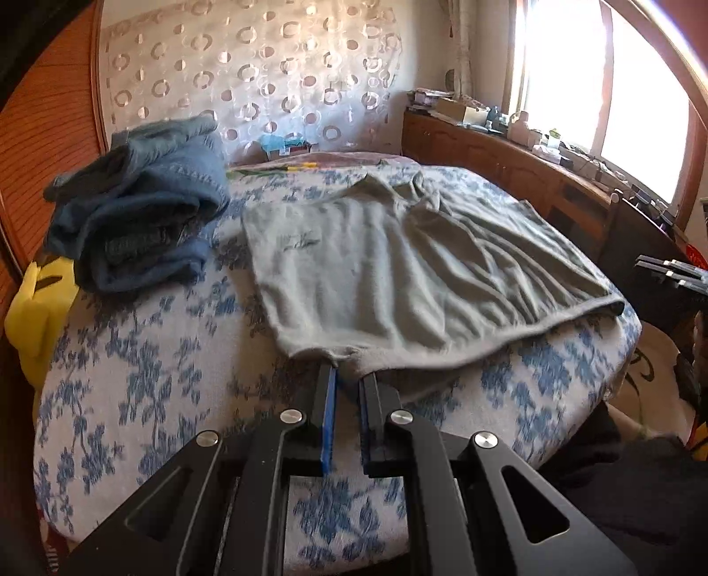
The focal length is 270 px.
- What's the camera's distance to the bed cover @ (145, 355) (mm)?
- Roughly 155mm from the viewpoint.
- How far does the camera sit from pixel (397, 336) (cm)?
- Looks like 17.6cm.
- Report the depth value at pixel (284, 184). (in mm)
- That's 363mm.
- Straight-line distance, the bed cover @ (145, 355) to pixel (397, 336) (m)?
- approx 0.180m
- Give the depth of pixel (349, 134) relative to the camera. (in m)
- 1.813m or so.
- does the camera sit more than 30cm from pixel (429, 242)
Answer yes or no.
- No.
